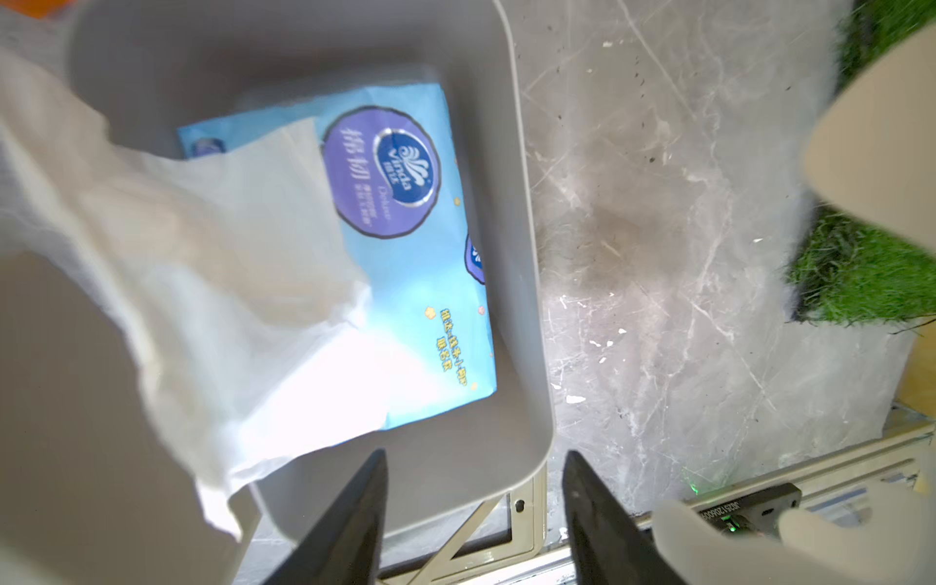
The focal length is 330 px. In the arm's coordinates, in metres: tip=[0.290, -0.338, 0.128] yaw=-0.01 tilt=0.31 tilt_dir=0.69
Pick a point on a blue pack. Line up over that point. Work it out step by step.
Blue pack: pixel (404, 283)
Going straight down, the gripper lands at: (439, 368)
Offset right in the image ≈ -0.013 m
Offset up in the image ≈ 0.039 m
Image right, in the arm's axes = (cos(yaw), sin(yaw)) = (cos(-0.01), sin(-0.01)) = (1.000, -0.010)
Image up, in the arm's axes = (-sin(yaw), cos(yaw)) = (0.010, 1.000)
Move = offset right × image right + offset up × image up = -0.013 × (1.000, -0.010) + 0.039 × (0.010, 1.000) = (-0.013, 0.039) m
New position = tip + move = (0.290, -0.338) + (-0.013, 0.039) = (0.277, -0.299) m
Distance to move = √((-0.013)² + 0.039²) = 0.041 m
Lined up before moving (within 0.02 m)? 0.041 ≥ 0.02, so no
